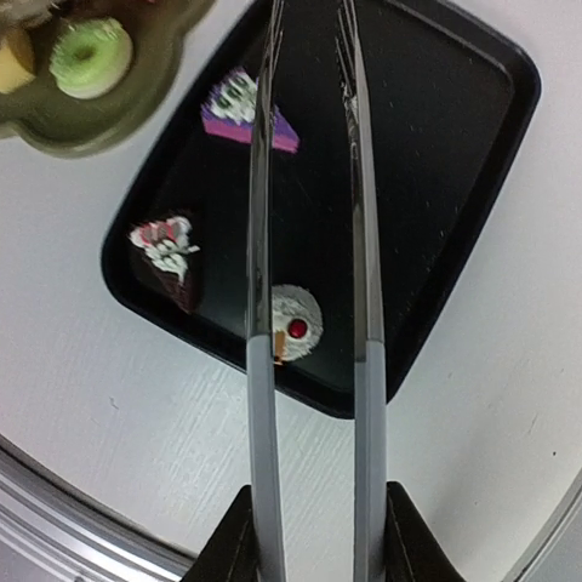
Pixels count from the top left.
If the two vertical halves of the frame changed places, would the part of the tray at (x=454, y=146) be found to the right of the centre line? no
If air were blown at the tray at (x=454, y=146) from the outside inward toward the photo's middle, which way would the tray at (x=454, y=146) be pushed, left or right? left
